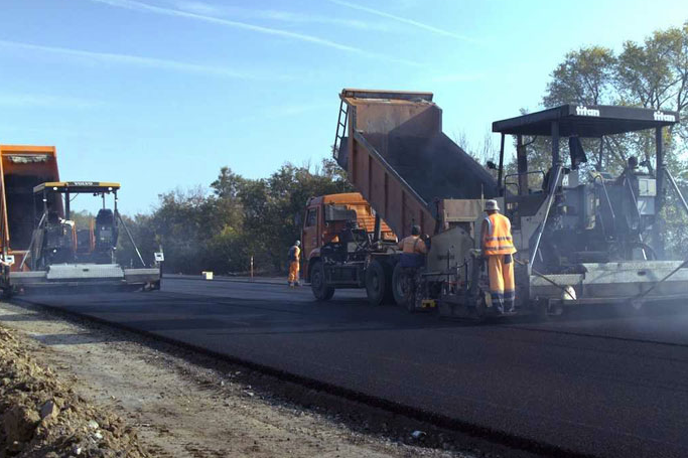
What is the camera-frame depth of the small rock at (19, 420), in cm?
453.5
